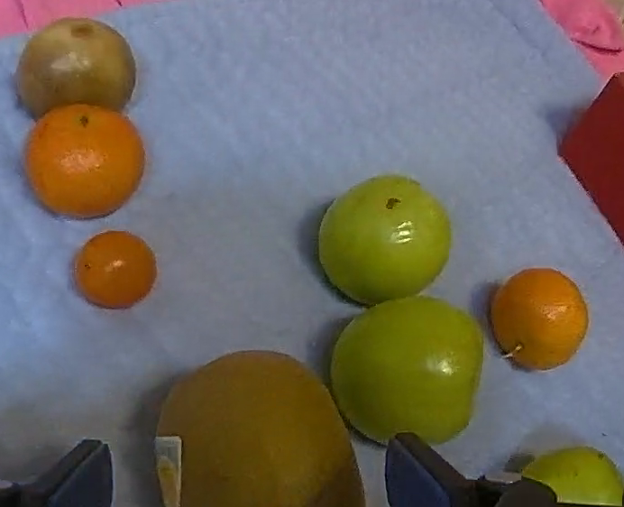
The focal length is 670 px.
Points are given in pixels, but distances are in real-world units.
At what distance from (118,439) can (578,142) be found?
0.313m

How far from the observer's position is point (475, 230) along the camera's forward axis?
30.8cm

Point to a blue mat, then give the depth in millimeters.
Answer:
(338,64), 342 millimeters

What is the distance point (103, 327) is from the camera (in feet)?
0.662

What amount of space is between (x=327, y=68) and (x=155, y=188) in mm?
133

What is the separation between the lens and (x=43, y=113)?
23.2 centimetres

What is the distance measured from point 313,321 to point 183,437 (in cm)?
9.6

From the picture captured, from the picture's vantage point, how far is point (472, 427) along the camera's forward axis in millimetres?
239

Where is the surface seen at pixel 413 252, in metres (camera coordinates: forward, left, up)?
(0.233, -0.035, 0.001)

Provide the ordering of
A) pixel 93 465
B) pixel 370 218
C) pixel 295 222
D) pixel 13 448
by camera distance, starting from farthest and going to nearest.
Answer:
1. pixel 295 222
2. pixel 370 218
3. pixel 13 448
4. pixel 93 465

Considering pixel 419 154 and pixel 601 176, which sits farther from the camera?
pixel 601 176

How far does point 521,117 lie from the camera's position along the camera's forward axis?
1.282 feet

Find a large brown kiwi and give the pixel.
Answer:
[261, 474]

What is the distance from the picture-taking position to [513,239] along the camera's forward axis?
317 millimetres

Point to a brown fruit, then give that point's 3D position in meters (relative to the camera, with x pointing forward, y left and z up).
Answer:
(74,69), at (0.226, 0.084, 0.067)

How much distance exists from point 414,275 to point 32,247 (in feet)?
0.427

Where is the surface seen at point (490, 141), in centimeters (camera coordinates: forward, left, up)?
(36.1, -9.9, 6.2)

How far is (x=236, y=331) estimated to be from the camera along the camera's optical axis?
0.725 ft

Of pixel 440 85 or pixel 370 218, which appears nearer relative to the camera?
pixel 370 218

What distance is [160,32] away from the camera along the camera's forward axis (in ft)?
0.981
